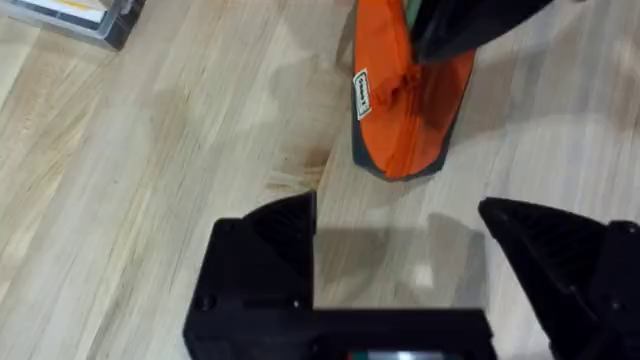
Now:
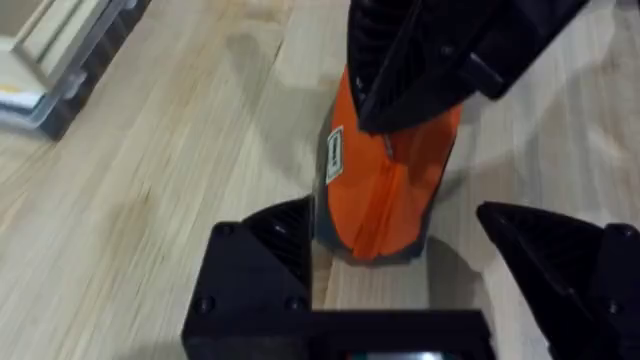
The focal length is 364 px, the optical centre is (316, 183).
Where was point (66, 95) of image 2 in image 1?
[123, 11]
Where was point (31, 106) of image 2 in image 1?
[98, 20]
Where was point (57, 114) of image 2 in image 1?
[117, 27]
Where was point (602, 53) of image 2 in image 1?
out of view
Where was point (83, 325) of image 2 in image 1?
[145, 189]
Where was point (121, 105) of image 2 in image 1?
[166, 20]
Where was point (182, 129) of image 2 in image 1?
[214, 43]
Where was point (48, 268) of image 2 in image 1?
[120, 148]
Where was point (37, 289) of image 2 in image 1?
[114, 162]
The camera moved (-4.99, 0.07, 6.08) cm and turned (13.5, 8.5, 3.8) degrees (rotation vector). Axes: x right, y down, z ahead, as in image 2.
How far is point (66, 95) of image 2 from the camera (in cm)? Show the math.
Match in image 1: (123, 11)
Lens distortion: small
Without the rotation = (123, 11) rotated by (-13.5, -8.5, -3.8) degrees = (58, 111)
Shift in y = 111 - 95 = 16 px
Pixels from centre = 111 - 183 = -72 px
Depth = (focal length * move down - pixels from centre * move ahead) / shift = (364 * 0.07 - (-72) * 6.08) / 16 = (25.48 - (-437.76)) / 16 = 463.24 / 16 = 29.0 cm
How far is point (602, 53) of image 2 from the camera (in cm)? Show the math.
Match in image 1: out of view, so can't triangulate
Depth ≈ 38.7 cm
